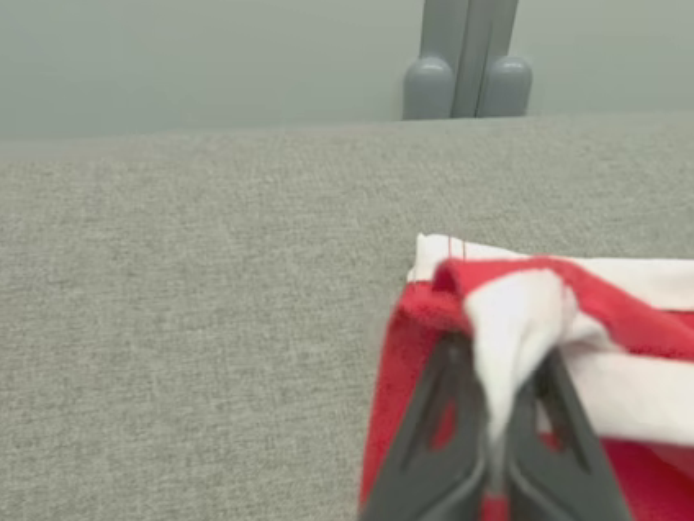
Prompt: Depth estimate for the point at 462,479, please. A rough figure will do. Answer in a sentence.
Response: Seen from the camera, the point at 462,479 lies at a depth of 8 centimeters.

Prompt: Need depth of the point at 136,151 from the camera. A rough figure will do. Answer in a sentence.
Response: The point at 136,151 is at a depth of 34 centimeters.

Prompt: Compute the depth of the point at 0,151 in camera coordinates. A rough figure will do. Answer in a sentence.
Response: In camera coordinates, the point at 0,151 has a depth of 33 centimeters.

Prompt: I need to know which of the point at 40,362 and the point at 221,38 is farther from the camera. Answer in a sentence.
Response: Of the point at 40,362 and the point at 221,38, the more distant from the viewpoint is the point at 221,38.

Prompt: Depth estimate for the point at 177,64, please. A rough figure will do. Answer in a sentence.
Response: In camera coordinates, the point at 177,64 has a depth of 62 centimeters.

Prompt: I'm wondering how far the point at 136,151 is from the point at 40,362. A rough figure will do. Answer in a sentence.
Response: In the real scene, the point at 40,362 and the point at 136,151 are separated by 13 centimeters, point to point.

